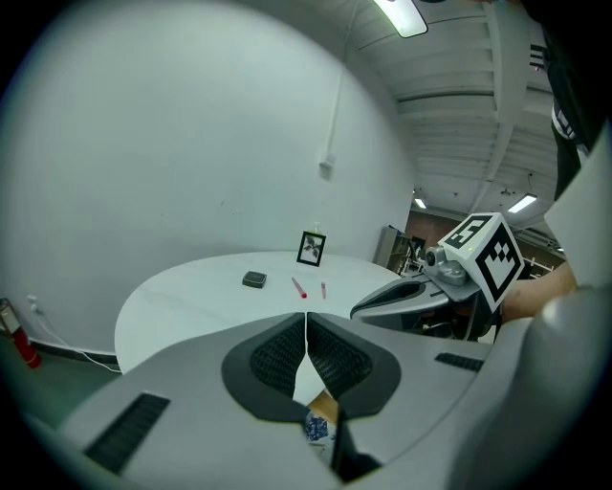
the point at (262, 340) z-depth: 6.3 centimeters
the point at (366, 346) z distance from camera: 5.5 centimeters
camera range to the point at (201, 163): 47.1 centimeters
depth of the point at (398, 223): 180.7 centimeters
